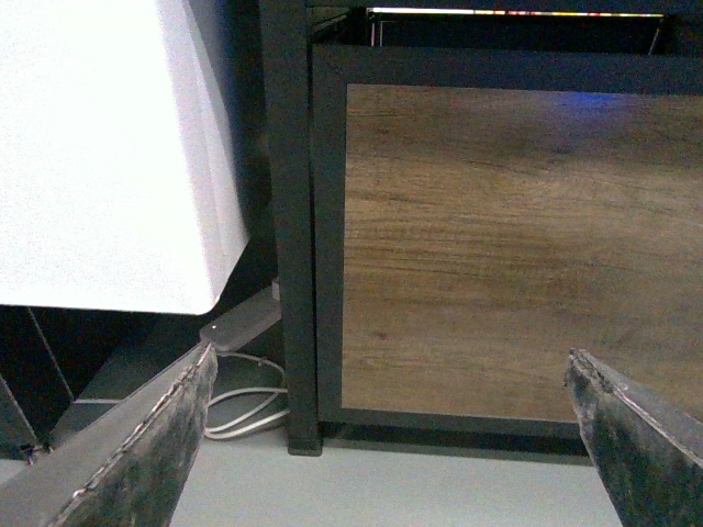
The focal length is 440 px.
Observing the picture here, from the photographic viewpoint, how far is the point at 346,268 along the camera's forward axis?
1.450 feet

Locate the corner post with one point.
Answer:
[287,219]

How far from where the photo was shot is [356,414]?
0.59m

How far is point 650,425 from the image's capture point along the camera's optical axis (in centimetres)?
7.5

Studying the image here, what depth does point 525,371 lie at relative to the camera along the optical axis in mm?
503

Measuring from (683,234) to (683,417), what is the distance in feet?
1.34

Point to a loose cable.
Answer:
(246, 415)

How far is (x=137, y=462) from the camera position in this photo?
70 millimetres

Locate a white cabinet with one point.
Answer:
[98,143]

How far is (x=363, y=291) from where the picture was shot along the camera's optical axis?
458mm

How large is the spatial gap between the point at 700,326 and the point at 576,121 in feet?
0.90

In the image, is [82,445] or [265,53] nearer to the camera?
[82,445]

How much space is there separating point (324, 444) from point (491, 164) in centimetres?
49.4

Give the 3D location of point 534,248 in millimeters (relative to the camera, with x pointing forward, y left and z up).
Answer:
(414, -174, 19)

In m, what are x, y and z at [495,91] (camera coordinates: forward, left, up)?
(0.344, -0.115, 0.140)

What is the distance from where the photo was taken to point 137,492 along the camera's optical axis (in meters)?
0.07

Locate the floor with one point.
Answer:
[441,488]

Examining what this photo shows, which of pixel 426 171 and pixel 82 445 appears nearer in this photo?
pixel 82 445

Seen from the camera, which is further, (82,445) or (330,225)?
(330,225)

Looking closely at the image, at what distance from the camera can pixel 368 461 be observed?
2.120ft

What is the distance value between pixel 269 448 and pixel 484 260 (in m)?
0.45
